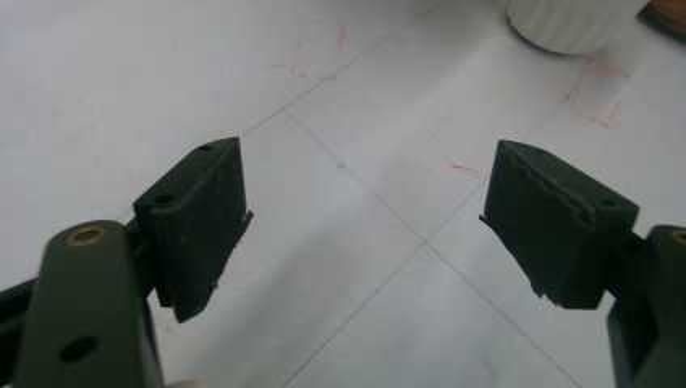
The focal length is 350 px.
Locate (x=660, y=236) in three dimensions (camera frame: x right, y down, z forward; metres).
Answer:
(0.062, 0.008, 0.068)

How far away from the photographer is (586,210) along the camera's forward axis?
0.069 meters

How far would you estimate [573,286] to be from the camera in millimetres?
75

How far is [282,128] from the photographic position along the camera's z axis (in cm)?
16.3

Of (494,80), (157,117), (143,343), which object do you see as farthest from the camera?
(494,80)

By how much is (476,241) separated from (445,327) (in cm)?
3.7

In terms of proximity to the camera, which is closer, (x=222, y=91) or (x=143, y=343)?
(x=143, y=343)

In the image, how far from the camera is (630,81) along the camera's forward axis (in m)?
0.187

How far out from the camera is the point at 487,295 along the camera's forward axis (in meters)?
0.133

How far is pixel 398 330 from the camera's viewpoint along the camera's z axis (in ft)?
0.410

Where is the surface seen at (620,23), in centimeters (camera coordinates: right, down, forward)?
(13.6, -8.3, 16.9)

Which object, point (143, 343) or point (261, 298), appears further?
point (261, 298)

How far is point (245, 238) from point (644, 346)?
0.391 feet

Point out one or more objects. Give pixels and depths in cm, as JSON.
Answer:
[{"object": "cup", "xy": [576, 20], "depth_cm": 16.9}]

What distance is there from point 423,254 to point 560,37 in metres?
0.138

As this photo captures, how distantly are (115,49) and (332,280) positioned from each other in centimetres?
16.3

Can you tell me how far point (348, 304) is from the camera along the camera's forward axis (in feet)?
0.421

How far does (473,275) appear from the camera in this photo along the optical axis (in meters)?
0.136
